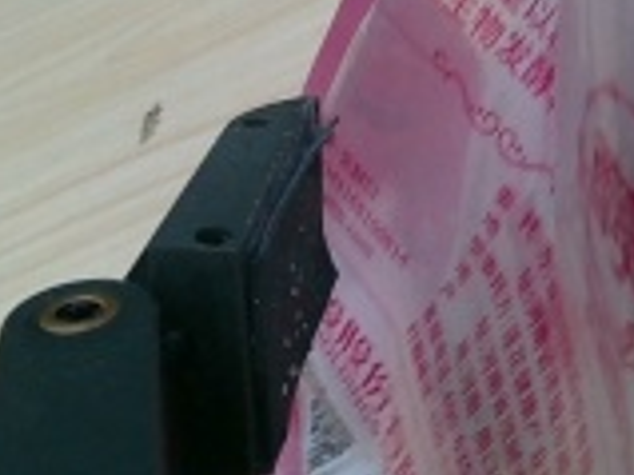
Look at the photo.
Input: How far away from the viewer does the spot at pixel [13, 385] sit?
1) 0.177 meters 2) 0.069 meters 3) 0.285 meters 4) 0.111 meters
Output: 2)
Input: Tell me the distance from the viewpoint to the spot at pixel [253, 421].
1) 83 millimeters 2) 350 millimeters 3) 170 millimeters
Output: 1)
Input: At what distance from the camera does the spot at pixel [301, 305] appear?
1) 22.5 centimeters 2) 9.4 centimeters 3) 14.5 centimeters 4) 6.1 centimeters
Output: 2)
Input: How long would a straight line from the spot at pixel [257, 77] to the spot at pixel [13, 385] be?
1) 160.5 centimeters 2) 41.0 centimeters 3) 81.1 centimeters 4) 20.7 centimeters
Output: 4)
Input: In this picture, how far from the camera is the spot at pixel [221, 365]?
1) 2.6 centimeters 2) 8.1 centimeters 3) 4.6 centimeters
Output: 2)
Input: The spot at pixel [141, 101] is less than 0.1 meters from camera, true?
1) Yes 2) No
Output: 2)
